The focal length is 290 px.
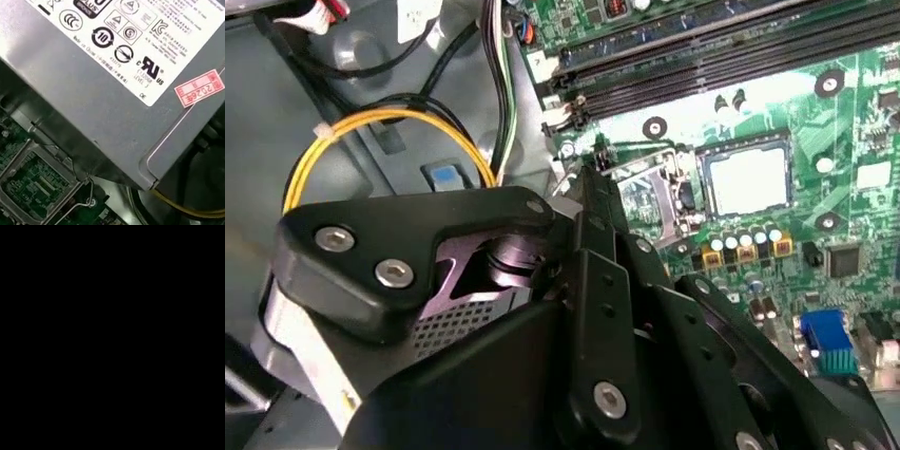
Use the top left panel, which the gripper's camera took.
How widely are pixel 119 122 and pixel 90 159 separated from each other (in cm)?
4.5

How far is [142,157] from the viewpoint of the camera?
3.41 inches

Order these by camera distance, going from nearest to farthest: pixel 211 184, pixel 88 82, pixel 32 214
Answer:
pixel 88 82
pixel 32 214
pixel 211 184

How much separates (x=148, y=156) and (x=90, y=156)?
3.3 cm

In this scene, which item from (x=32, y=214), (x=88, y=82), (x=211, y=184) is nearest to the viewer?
(x=88, y=82)

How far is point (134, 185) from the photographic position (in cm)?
9.3

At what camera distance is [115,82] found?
89 millimetres

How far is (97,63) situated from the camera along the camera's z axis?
0.09 m

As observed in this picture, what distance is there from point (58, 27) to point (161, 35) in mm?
32

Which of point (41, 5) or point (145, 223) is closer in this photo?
point (41, 5)

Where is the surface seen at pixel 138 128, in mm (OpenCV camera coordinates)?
(8, 5, 88)

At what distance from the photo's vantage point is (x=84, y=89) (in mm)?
87

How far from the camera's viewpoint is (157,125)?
8.9 cm

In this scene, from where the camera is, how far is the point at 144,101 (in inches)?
3.53

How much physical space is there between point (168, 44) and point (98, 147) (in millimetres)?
39

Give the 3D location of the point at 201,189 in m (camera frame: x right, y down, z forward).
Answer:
(0.072, 0.063, 0.248)

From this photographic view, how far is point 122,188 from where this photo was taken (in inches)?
9.12

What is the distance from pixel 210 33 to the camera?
0.10 metres

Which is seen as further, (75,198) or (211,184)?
(211,184)

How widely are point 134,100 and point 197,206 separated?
18.5cm

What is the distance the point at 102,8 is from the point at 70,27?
12 millimetres

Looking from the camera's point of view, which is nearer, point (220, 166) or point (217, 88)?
point (217, 88)

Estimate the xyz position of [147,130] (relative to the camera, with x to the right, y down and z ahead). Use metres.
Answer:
(0.010, 0.005, 0.088)
